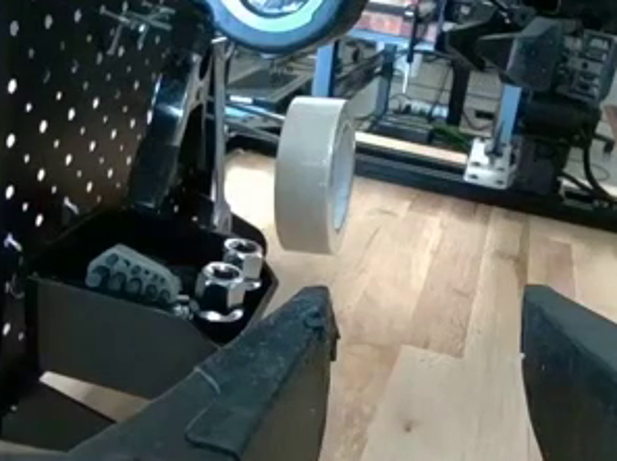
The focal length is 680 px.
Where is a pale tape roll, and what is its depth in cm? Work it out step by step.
Location: (314, 156)
Endpoints: (309, 252), (319, 99)
Apparent size = sqrt((319 - 309)**2 + (252 - 99)**2) = 153 px
Real size ~ 10.7 cm
Distance from the camera = focal length * real size / apparent size = 680 * 10.7 / 153 = 47.6 cm
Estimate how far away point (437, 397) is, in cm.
43.5
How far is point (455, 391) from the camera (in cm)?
44.6
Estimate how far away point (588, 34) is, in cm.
56.6
